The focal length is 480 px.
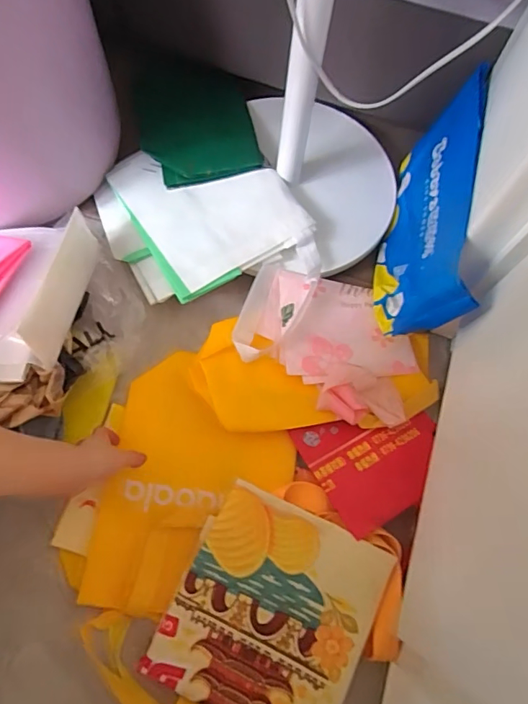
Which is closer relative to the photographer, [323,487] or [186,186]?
[323,487]

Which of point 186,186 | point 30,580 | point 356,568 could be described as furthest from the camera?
point 186,186

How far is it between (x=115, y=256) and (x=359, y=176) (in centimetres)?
39.0

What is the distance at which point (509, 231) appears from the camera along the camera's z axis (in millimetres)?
468

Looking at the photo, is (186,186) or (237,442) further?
(186,186)

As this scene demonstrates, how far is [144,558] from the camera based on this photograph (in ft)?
1.881

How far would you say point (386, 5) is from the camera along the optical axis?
0.582 m

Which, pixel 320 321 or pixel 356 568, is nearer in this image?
pixel 356 568

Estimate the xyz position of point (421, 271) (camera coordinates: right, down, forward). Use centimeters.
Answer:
(19.4, -10.0, 59.4)

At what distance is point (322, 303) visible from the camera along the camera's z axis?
26.63 inches

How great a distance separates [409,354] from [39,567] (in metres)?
0.558

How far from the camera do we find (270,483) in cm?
61.4

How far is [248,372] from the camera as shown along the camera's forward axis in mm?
620

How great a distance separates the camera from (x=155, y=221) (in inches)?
27.10

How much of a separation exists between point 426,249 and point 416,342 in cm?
13.7

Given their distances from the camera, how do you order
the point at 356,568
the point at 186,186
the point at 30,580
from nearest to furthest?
the point at 356,568, the point at 30,580, the point at 186,186

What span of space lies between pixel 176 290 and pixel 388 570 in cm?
43.4

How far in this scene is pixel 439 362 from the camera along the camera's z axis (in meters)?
0.684

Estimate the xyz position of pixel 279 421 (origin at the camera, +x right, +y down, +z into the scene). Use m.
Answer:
(0.019, 0.087, 0.605)

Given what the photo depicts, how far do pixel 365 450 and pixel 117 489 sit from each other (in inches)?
12.26

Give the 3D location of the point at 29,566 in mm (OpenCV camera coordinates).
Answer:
(-298, 272, 625)

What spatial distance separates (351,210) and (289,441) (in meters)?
0.367

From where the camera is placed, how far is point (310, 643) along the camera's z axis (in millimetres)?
547
